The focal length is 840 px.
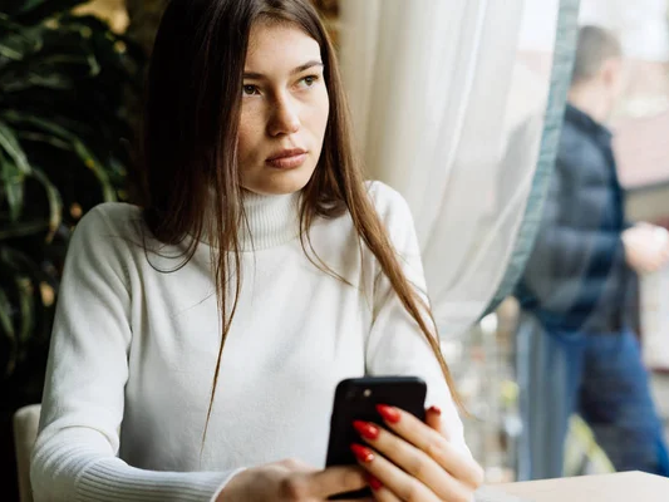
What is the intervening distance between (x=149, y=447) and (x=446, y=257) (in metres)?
0.67

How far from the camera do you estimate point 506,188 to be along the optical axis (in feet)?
4.68

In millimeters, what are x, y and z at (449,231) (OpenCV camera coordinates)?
(209, -35, 1519)

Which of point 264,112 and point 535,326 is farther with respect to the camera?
point 535,326

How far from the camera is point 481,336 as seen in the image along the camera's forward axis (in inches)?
80.6

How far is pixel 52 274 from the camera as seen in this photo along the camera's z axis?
2184mm

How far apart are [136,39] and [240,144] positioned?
147 cm

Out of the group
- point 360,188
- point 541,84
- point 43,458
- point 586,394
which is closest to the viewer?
point 43,458

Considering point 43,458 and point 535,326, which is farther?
point 535,326

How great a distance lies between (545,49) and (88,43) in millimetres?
1128

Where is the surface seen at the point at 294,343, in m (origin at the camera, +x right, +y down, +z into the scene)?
(-0.05, 0.12, 1.11)

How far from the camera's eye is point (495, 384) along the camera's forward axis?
6.85 ft

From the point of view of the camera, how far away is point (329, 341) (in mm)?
1117

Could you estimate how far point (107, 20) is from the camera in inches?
83.9

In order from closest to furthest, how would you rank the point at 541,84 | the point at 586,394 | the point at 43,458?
1. the point at 43,458
2. the point at 541,84
3. the point at 586,394

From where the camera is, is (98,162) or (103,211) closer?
(103,211)

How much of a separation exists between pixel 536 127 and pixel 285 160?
555mm

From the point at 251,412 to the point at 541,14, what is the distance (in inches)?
31.6

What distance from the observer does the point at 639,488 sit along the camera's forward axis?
0.88 metres

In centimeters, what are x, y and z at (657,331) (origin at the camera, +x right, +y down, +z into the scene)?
(61, 15, 157)

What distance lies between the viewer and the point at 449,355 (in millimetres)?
2097

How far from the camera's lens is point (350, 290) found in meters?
1.15

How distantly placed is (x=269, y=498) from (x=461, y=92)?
0.93 meters
